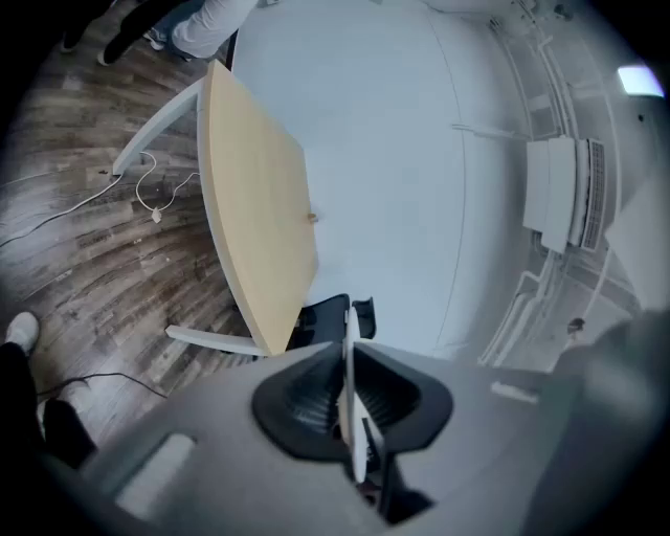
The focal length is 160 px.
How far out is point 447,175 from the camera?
3.539 feet

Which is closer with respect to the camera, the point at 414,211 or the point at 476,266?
the point at 414,211

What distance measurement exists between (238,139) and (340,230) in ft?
3.28

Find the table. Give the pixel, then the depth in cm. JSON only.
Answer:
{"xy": [257, 200], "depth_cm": 48.1}

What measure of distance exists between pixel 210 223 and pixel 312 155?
1049mm

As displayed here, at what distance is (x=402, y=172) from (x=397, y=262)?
771 millimetres

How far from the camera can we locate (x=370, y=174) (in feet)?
3.65

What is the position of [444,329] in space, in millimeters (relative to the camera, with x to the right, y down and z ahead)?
(1366, 812, 1751)

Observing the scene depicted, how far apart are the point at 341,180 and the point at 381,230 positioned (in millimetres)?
519

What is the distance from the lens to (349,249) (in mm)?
1356

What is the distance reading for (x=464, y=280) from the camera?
1.47 m

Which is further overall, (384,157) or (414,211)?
(414,211)

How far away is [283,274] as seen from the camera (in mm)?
669

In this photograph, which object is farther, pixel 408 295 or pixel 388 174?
pixel 408 295

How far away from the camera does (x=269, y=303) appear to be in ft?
1.76

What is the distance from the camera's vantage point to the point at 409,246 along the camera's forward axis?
1.33 metres

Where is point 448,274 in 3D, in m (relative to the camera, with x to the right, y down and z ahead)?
(1.130, 0.083, 1.441)

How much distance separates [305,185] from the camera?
107.6 centimetres
